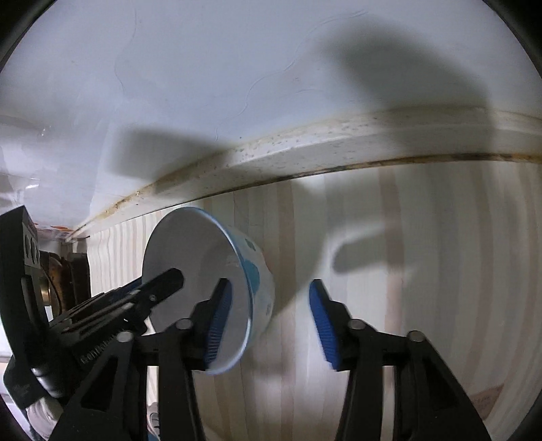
Question: Range to pixel <298, 58>, in centimeters? Digits only.
Answer: 5.6

Question: which is deeper pixel <401, 210> or pixel <261, 69>
Answer: pixel <401, 210>

Question: Which is nearer to the camera, would you say: pixel <383, 317> or pixel <281, 75>?
Answer: pixel <281, 75>

Question: For this image, determine the depth of pixel <437, 188>. I need it in centimeters. Digits only.
Answer: 10.2

Question: Where along the depth axis is pixel <383, 180>, counting from the camera, in centimeters? Digits only.
Answer: 12.1

